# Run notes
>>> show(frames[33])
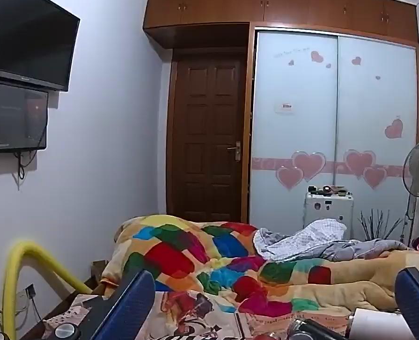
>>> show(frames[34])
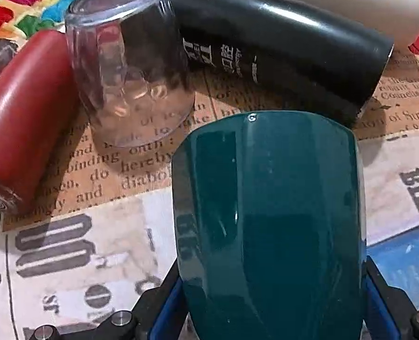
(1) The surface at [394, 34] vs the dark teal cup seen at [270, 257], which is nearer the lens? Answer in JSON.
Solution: {"answer": "dark teal cup seen at [270, 257]"}
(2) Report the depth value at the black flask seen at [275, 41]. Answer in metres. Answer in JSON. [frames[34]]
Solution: {"answer_m": 0.14}
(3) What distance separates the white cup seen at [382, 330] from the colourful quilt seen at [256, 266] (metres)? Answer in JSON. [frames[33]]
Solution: {"answer_m": 0.64}
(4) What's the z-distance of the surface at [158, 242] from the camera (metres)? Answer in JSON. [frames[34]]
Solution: {"answer_m": 0.14}
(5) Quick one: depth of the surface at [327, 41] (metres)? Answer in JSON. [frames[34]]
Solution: {"answer_m": 0.13}
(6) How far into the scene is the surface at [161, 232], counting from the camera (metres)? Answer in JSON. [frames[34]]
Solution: {"answer_m": 0.14}
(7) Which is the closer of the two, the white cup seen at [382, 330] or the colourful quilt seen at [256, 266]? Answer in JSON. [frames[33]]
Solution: {"answer": "white cup"}
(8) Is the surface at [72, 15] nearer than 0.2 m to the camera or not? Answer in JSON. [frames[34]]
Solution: {"answer": true}
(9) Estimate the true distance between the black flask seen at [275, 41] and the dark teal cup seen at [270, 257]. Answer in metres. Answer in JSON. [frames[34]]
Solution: {"answer_m": 0.12}
